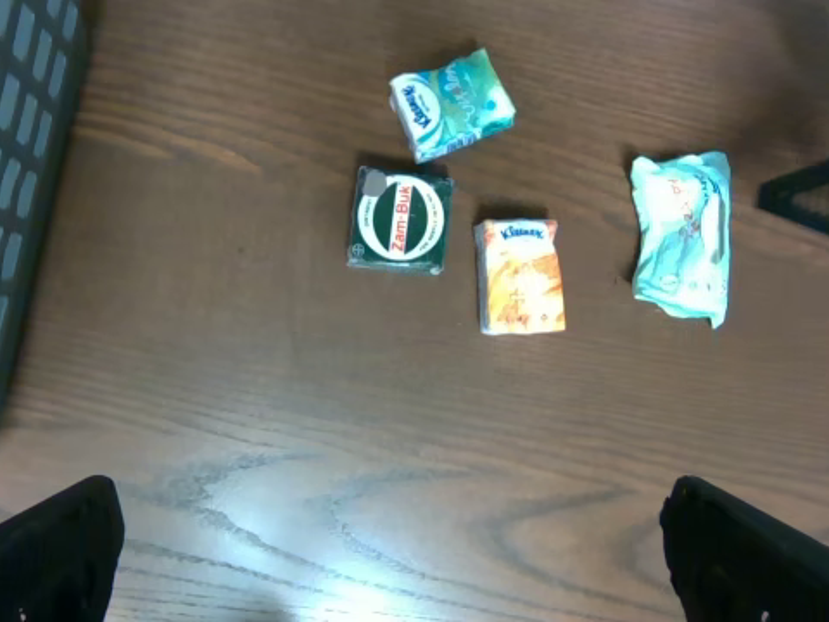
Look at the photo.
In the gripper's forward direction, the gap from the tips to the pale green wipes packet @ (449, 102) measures 309 mm.
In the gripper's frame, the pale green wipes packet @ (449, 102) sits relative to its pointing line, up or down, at 35 mm up.
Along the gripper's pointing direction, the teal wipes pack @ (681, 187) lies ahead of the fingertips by 311 mm.
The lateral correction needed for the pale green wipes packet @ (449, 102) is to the right.
